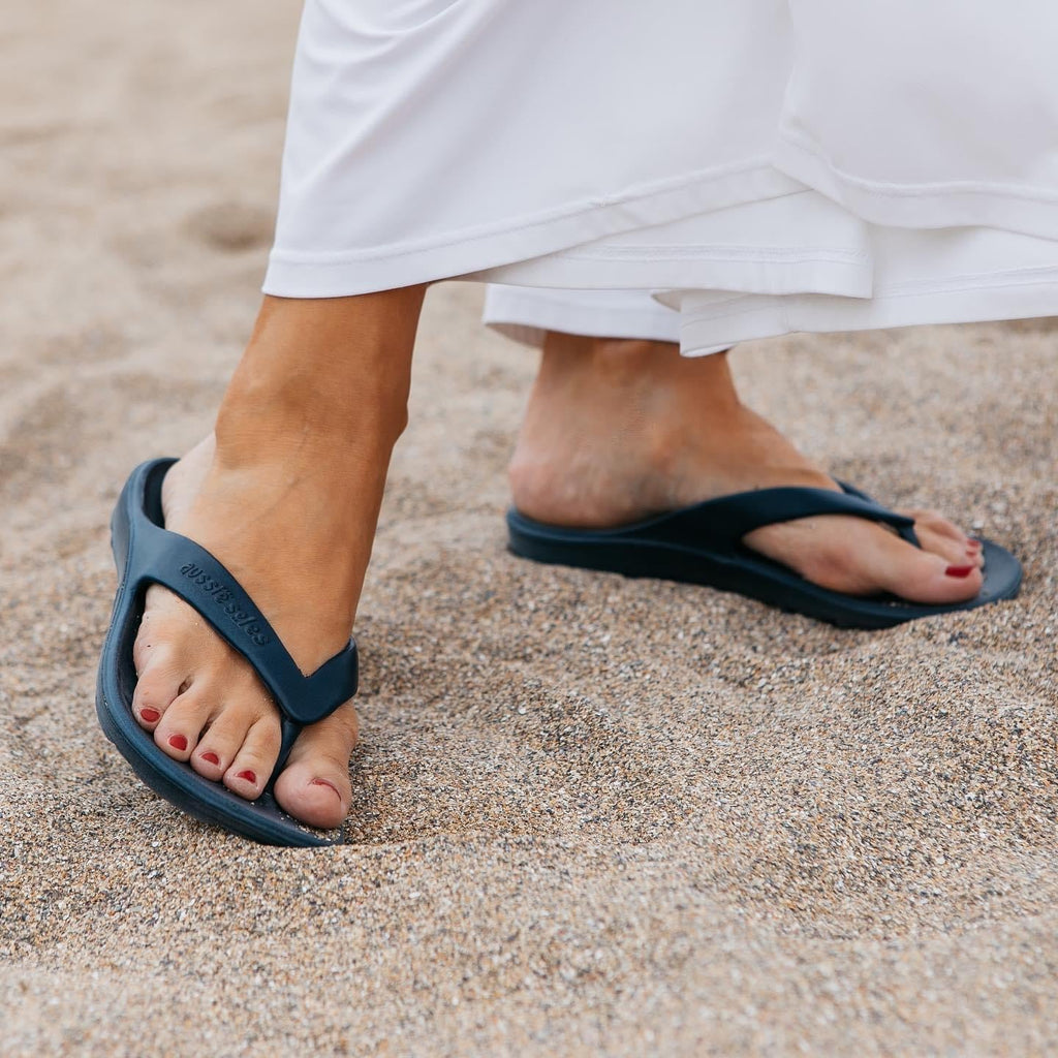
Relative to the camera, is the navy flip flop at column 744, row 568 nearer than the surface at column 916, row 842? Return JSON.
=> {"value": false}
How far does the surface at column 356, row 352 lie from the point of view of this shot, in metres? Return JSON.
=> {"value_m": 0.732}
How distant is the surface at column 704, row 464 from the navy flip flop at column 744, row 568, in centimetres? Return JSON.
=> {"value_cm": 5.7}
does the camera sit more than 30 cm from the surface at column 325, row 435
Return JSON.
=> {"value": true}
